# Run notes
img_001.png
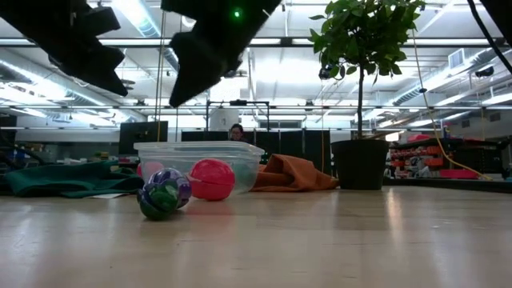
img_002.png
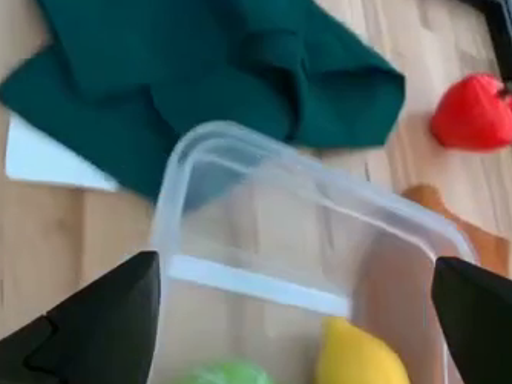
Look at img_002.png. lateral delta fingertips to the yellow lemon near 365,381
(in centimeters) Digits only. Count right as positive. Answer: 4.3
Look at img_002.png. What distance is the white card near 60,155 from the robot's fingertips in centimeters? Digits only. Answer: 15.5
